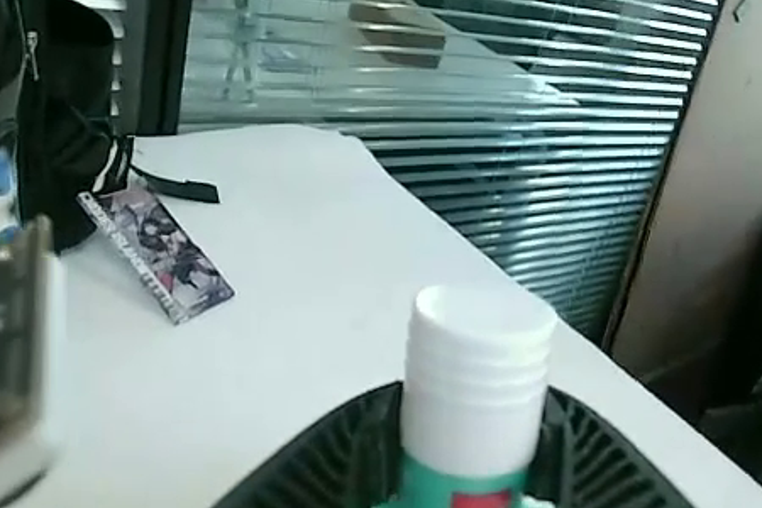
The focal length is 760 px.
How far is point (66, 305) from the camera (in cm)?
45.1
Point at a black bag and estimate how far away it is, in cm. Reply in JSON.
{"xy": [77, 115], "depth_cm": 43.4}
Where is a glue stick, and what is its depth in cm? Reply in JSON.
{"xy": [469, 437], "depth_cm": 12.1}
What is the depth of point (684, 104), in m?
1.053
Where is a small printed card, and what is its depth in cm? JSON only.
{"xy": [156, 251], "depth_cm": 47.8}
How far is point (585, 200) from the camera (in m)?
1.172
